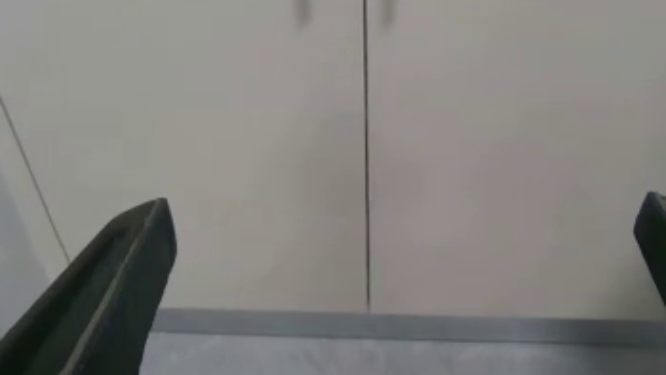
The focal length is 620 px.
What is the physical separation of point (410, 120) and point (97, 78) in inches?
13.86

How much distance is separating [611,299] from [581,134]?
0.966 feet

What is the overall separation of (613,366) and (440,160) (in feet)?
1.585

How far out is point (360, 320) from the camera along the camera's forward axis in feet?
3.234

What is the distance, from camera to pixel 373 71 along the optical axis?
68.2cm

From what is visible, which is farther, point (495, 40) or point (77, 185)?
point (77, 185)

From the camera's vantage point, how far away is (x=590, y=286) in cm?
84.6

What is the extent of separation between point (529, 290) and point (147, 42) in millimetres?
591

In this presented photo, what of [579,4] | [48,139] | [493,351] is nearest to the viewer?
[579,4]

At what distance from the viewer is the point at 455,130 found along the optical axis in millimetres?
715

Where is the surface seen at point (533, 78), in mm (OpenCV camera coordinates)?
(217, -116, 671)

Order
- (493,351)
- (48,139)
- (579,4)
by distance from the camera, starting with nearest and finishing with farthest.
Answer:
(579,4) < (48,139) < (493,351)

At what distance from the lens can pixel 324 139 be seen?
0.739 metres

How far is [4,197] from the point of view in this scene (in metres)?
0.797

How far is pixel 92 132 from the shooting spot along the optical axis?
754mm

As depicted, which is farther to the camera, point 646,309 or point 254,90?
point 646,309

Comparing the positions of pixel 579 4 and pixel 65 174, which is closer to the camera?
pixel 579 4

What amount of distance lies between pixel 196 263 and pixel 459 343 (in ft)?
1.451

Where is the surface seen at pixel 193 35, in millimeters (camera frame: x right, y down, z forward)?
(-147, -158, 674)

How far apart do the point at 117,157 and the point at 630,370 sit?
81.3 cm

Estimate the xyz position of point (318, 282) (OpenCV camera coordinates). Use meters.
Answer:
(-0.021, 0.138, 0.880)

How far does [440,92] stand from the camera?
69.0 cm

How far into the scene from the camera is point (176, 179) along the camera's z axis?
0.787m
